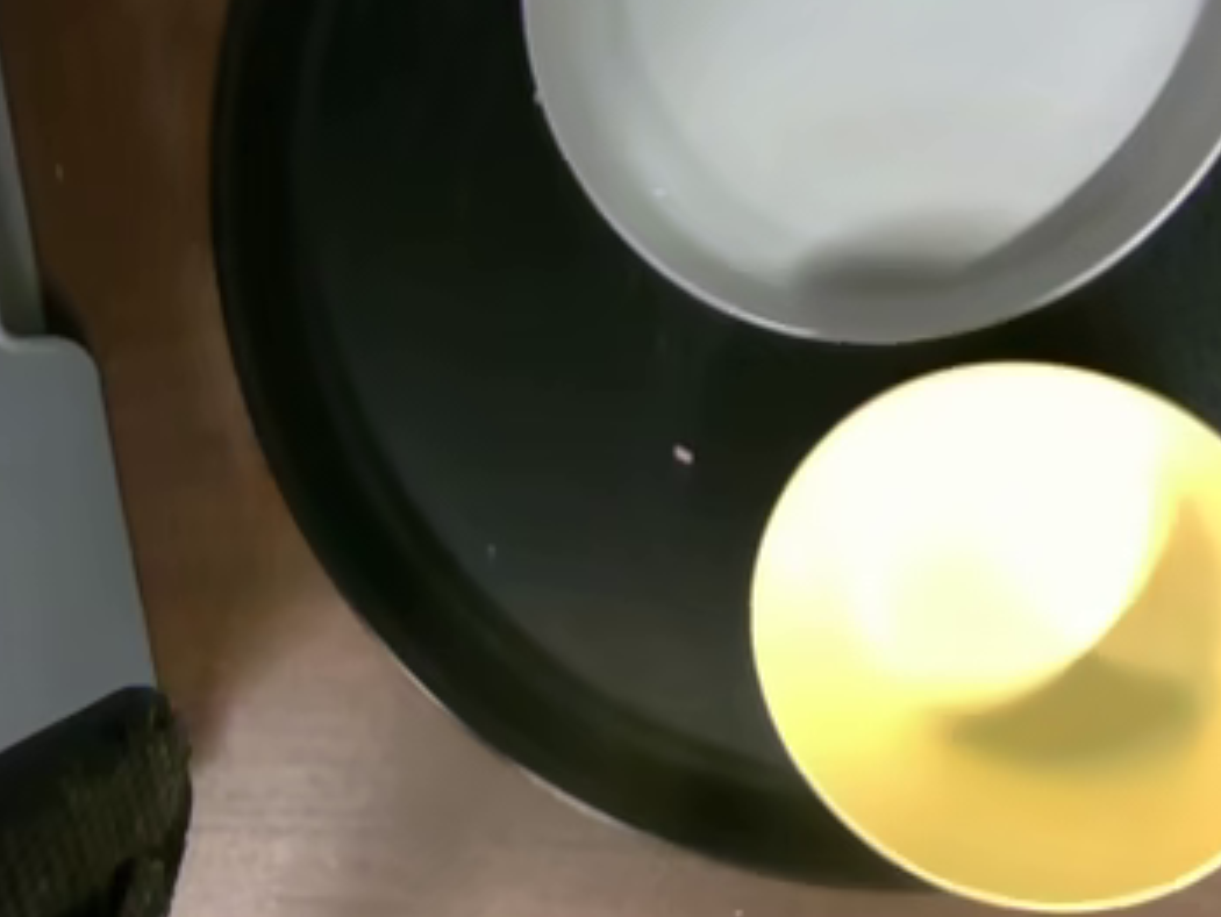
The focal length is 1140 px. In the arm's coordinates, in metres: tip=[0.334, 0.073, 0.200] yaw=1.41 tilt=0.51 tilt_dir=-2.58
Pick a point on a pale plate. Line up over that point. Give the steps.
Pale plate: pixel (912, 12)
Spot straight below the gripper: (993, 445)
Gap right in the picture ≈ -0.023 m
Gap up in the picture ≈ 0.107 m
Picture right, in the arm's axes = (cos(yaw), sin(yaw)) = (cos(1.41), sin(1.41)) = (0.160, 0.987)
Picture up, in the arm's axes = (-sin(yaw), cos(yaw)) = (-0.987, 0.160)
Move = gap right × picture right + gap up × picture up = -0.023 × (0.160, 0.987) + 0.107 × (-0.987, 0.160) = (-0.109, -0.006) m
Target = tip + move = (0.334, 0.073) + (-0.109, -0.006) = (0.225, 0.067) m
Length of the move = √((-0.109)² + (-0.006)²) = 0.109 m
Already lined up (within 0.02 m)? 0.109 ≥ 0.02, so no
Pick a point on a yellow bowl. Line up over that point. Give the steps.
Yellow bowl: pixel (1041, 629)
Spot straight below the gripper: (993, 445)
Gap right in the picture ≈ 0.012 m
Gap up in the picture ≈ -0.044 m
Picture right, in the arm's axes = (cos(yaw), sin(yaw)) = (cos(1.41), sin(1.41)) = (0.160, 0.987)
Picture up, in the arm's axes = (-sin(yaw), cos(yaw)) = (-0.987, 0.160)
Move = gap right × picture right + gap up × picture up = 0.012 × (0.160, 0.987) + (-0.044) × (-0.987, 0.160) = (0.045, 0.005) m
Target = tip + move = (0.334, 0.073) + (0.045, 0.005) = (0.379, 0.078) m
Length of the move = √(0.045² + 0.005²) = 0.045 m
Already lined up (within 0.02 m)? 0.045 ≥ 0.02, so no
